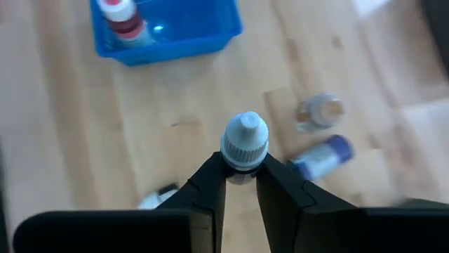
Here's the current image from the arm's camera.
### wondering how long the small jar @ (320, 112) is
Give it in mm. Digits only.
57

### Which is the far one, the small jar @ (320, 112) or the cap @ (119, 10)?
small jar

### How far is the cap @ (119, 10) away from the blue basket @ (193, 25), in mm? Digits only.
121

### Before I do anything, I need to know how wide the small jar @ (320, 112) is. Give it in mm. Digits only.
37

